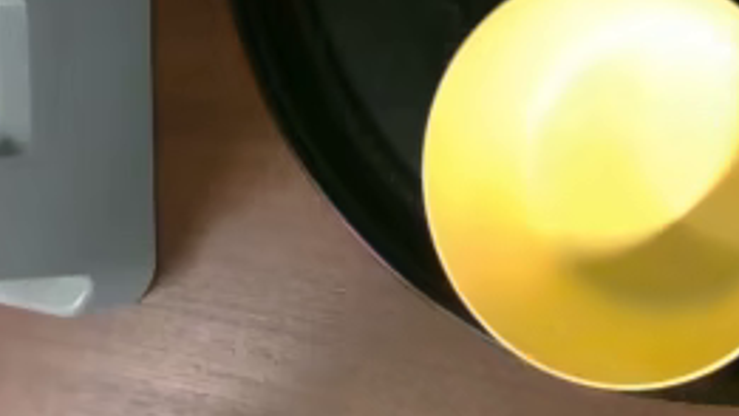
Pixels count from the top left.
[INFO] camera range to the spot at pixel (12, 111): 38.0 cm
[INFO] the spot at pixel (94, 400) or the spot at pixel (307, 349) in front: the spot at pixel (307, 349)
[INFO] distance between the spot at pixel (94, 295) and the spot at pixel (678, 343): 26.2 cm
[INFO] more remote of the spot at pixel (678, 343) and the spot at pixel (94, 295): the spot at pixel (94, 295)
[INFO] the spot at pixel (270, 301) camera range: 39.9 cm
[INFO] camera-to-spot at pixel (533, 222) distance: 28.7 cm
[INFO] the spot at pixel (533, 222) / the spot at pixel (12, 111) distance: 21.4 cm
